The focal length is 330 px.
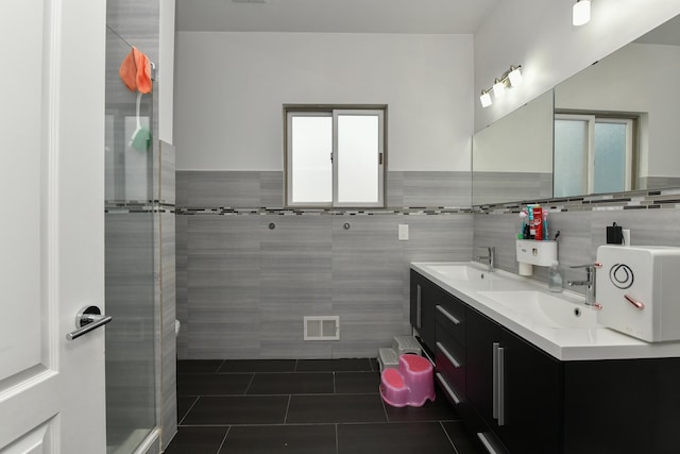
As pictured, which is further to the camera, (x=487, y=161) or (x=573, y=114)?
(x=487, y=161)

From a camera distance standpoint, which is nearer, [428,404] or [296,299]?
[428,404]

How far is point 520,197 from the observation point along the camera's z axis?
2125mm

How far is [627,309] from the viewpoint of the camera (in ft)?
3.38

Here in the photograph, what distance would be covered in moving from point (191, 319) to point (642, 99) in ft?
10.3

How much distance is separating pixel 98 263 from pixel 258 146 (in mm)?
2075

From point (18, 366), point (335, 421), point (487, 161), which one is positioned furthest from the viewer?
point (487, 161)

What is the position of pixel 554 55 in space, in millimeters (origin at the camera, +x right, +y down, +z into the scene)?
(1188, -949, 1849)

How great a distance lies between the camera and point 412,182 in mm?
2840

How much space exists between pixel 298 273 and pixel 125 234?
148cm

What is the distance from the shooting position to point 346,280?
111 inches

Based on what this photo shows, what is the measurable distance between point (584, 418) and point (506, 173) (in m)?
1.70

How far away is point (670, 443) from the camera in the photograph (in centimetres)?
97

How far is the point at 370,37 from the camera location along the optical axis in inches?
109

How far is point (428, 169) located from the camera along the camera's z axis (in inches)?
112

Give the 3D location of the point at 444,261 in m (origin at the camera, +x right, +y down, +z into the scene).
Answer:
(0.90, 0.29, 2.86)

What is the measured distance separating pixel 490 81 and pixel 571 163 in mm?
1175

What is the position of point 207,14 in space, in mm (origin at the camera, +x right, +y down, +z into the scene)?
(-1003, -1611, 2525)

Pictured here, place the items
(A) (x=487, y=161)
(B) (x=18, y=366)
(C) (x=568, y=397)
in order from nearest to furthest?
(B) (x=18, y=366)
(C) (x=568, y=397)
(A) (x=487, y=161)

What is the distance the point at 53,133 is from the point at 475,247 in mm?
2764

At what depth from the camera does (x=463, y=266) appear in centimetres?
272

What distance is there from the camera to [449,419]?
1.99 metres

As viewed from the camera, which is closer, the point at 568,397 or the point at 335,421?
the point at 568,397
